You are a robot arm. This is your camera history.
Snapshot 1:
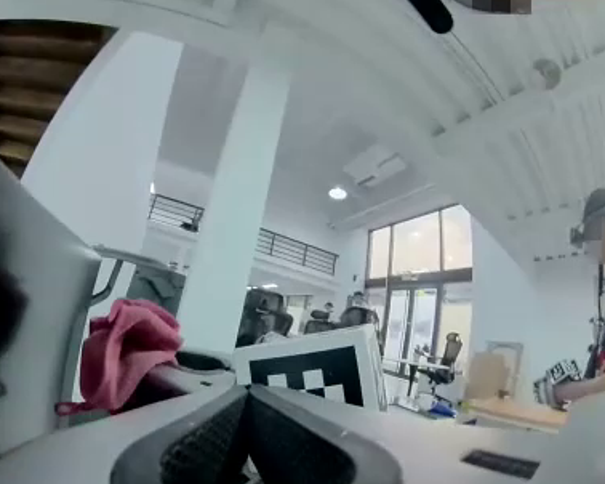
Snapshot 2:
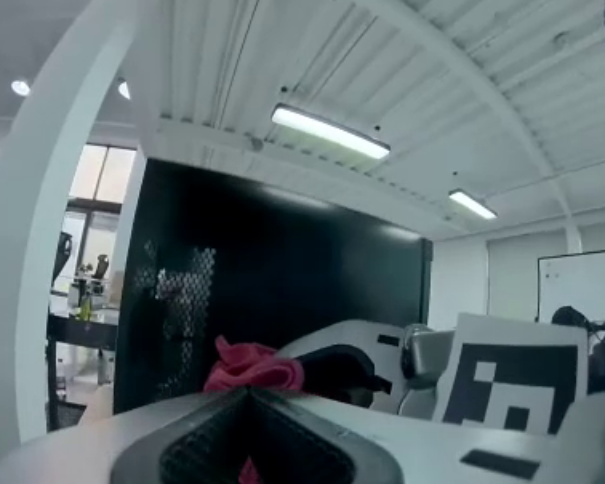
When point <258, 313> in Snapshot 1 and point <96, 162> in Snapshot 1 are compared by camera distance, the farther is point <258, 313> in Snapshot 1.
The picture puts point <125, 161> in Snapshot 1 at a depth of 6.4 ft.
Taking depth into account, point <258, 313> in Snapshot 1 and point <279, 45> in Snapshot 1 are 6.3 ft apart.
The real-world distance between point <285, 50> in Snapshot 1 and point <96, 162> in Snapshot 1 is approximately 4.8 ft.
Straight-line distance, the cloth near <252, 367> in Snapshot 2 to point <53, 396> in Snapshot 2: 5.3 ft.
